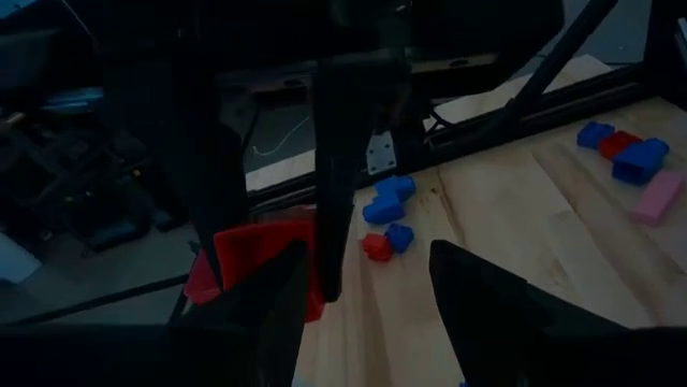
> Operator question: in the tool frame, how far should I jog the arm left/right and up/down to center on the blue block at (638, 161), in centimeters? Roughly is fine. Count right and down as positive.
[33, 4]
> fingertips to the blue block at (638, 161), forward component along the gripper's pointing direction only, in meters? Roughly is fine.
0.29
